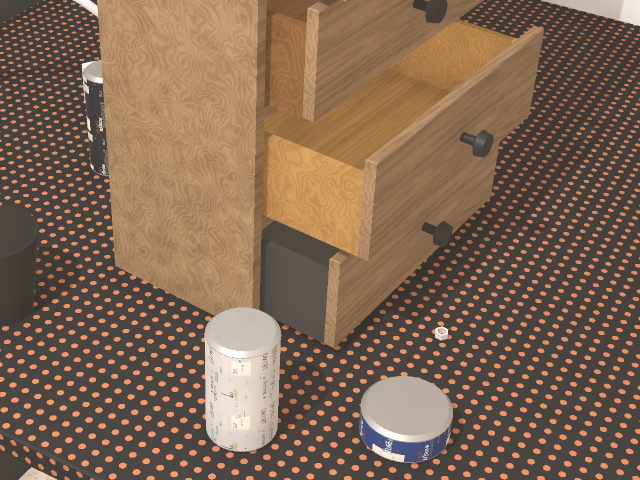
1. Tell me the distance from the camera to pixel (269, 361).
a: 1.03m
b: 0.70m
a
2. Measure the straight-line distance from the can at (405, 419) to pixel (376, 197).
a: 0.14m
b: 0.29m
c: 0.20m
d: 0.41m
c
3. Which one is closer to the lens, the can at (405, 419) or pixel (102, 182), in this image?
a: pixel (102, 182)
b: the can at (405, 419)
b
4. Estimate the distance from the camera to pixel (89, 118).
a: 2.27m
b: 0.85m
c: 1.39m
c
5. In three-dimensional space, how far apart are pixel (434, 216) and pixel (129, 223)?
a: 0.13m
b: 0.32m
c: 0.20m
b
6. Estimate how far from the lens pixel (434, 216) is.
a: 2.53m
b: 1.28m
b
7. Pixel (192, 246) — depth?
a: 1.90m
b: 1.20m
b
8. Estimate the distance that separates pixel (102, 182) and pixel (269, 361).
a: 0.24m
b: 0.48m
b
